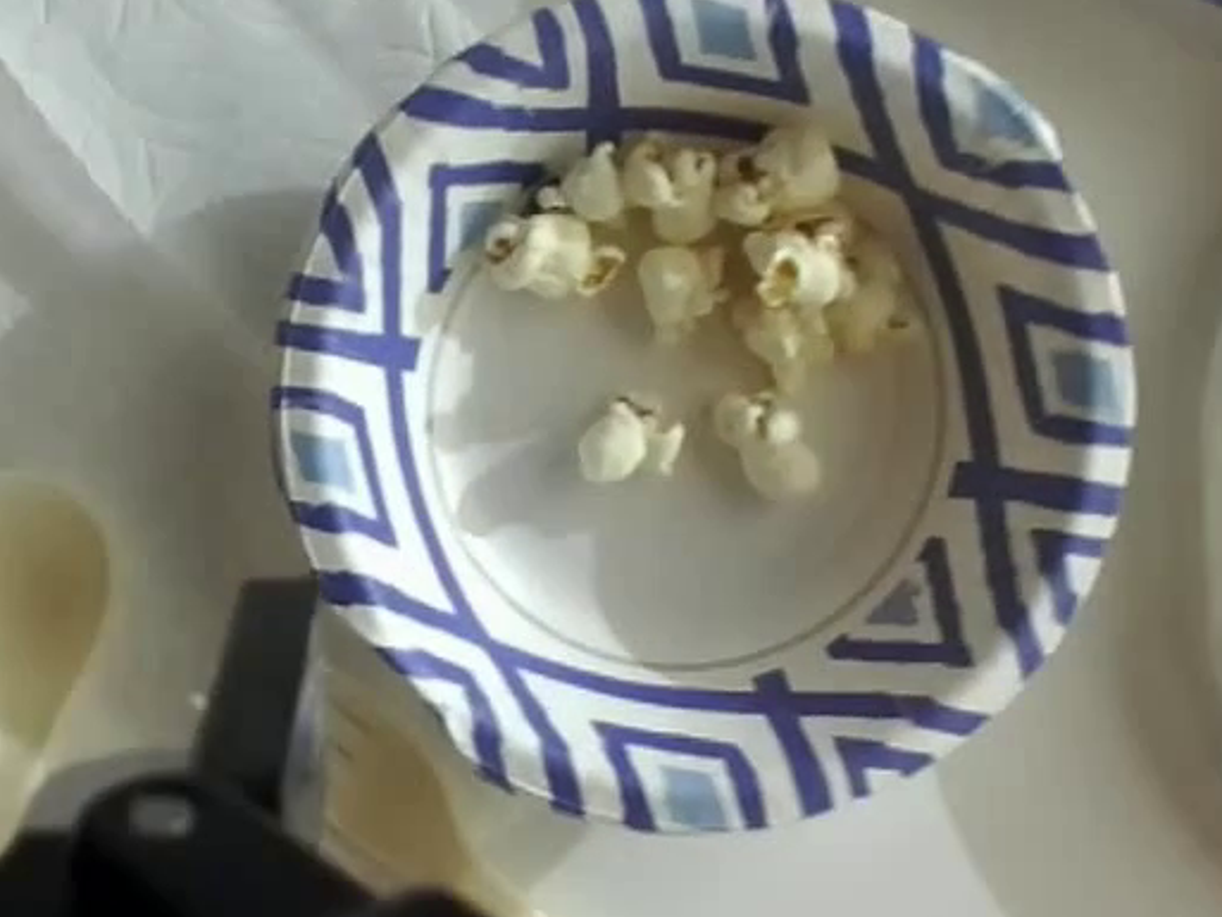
- Edge to edge, how wide is the blue-patterned bowl near (701, 653)?
[A] 0.147 metres [B] 0.092 metres
- [A]
